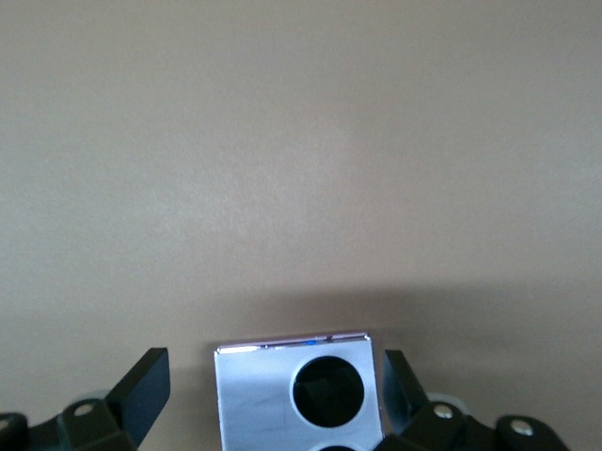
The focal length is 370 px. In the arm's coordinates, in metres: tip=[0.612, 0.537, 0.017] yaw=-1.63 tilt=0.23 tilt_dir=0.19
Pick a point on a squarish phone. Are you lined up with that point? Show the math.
Squarish phone: pixel (295, 398)
Spot straight below the gripper: (281, 354)
Offset right in the picture ≈ 0.006 m
Offset up in the picture ≈ -0.020 m
Picture right, in the arm's axes = (cos(yaw), sin(yaw)) = (cos(-1.63), sin(-1.63)) = (-0.059, -0.998)
Picture up, in the arm's axes = (-sin(yaw), cos(yaw)) = (0.998, -0.059)
Move = offset right × picture right + offset up × picture up = 0.006 × (-0.059, -0.998) + (-0.020) × (0.998, -0.059) = (-0.020, -0.005) m
New position = tip + move = (0.612, 0.537) + (-0.020, -0.005) = (0.592, 0.532) m
Distance to move = √((-0.020)² + (-0.005)²) = 0.021 m
Lined up (within 0.02 m)? 0.021 ≥ 0.02, so no
